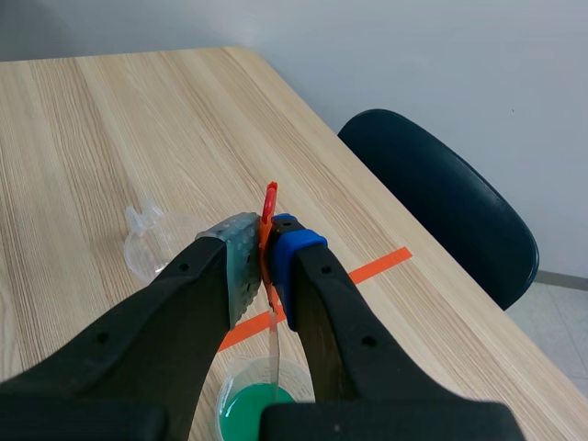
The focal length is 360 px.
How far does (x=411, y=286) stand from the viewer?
514 mm

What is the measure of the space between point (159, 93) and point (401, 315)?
0.587 metres

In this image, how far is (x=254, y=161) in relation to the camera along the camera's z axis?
61.8 cm

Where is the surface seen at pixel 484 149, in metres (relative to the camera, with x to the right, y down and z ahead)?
(0.544, -0.205, 1.051)

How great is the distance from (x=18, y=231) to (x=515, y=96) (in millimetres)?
1088

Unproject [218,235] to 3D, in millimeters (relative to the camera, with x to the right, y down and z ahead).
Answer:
(-24, 5, 105)

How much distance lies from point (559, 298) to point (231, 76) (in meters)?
1.582

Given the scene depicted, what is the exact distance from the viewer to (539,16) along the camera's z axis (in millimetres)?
790

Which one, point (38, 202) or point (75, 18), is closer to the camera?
point (38, 202)

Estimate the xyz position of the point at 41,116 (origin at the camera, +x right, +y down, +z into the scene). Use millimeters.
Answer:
(-424, -169, 583)

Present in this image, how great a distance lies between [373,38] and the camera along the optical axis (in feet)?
2.782

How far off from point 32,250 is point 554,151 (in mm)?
1253

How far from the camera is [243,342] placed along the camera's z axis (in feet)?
1.359

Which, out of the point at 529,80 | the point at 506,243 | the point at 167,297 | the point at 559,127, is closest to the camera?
the point at 167,297

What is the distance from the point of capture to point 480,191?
584 mm

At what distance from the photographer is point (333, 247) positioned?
0.532 metres

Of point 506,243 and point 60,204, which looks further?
point 506,243

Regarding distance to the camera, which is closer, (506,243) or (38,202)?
(38,202)

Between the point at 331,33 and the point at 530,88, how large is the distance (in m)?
0.532

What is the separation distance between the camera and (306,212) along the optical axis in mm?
565

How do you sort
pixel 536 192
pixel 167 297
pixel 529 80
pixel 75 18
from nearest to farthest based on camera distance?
1. pixel 167 297
2. pixel 75 18
3. pixel 529 80
4. pixel 536 192

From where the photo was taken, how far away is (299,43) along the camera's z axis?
86.5 cm

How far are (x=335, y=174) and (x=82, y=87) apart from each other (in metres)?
0.489
